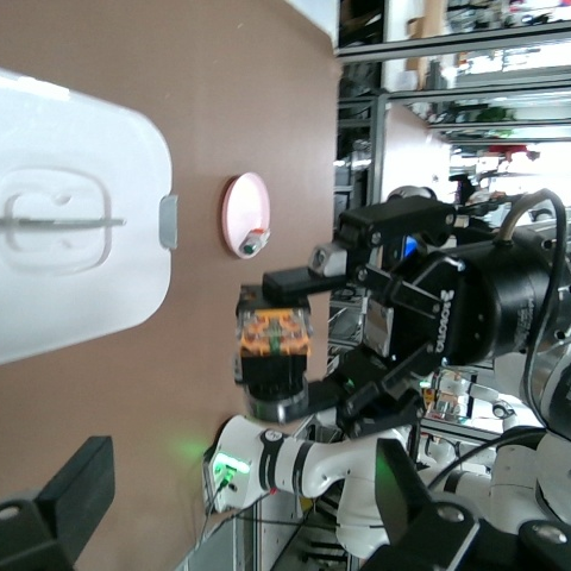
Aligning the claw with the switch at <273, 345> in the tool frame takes 0.01 m right and 0.04 m up.
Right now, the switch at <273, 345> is 0.05 m from the gripper tips.
